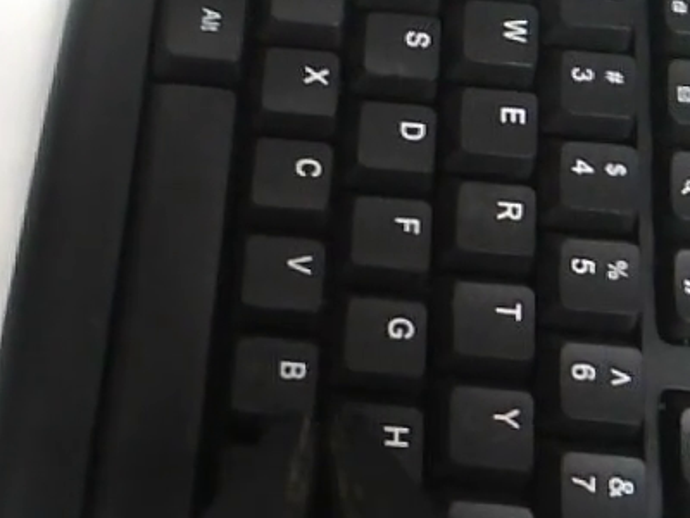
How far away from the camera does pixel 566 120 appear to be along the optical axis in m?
0.167

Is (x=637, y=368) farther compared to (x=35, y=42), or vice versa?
(x=35, y=42)

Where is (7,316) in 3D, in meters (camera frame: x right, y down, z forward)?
(-0.064, 0.011, 0.158)

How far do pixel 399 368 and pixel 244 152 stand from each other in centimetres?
5.0

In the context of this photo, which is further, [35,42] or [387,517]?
[35,42]

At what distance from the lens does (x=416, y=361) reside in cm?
15.1

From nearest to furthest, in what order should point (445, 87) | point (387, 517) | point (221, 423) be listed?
point (387, 517) < point (221, 423) < point (445, 87)

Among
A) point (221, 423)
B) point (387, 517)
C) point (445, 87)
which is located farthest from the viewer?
point (445, 87)

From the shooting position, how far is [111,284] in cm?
15.4

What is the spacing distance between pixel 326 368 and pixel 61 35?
0.312ft

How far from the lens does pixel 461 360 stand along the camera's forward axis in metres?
0.152

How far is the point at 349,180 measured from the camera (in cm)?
16.2

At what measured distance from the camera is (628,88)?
0.556ft

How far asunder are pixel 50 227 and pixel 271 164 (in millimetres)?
43

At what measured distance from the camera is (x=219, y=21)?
16.8 centimetres

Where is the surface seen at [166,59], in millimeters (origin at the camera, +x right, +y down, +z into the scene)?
(-35, -39, 166)

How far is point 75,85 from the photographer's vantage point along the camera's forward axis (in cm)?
16.8

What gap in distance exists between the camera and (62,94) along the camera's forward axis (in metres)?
0.169

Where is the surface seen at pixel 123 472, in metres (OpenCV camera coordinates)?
(-0.038, 0.036, 0.144)

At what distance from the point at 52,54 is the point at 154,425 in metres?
0.087

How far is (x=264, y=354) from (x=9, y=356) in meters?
0.048

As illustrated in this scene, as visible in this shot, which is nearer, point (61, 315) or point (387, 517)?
point (387, 517)
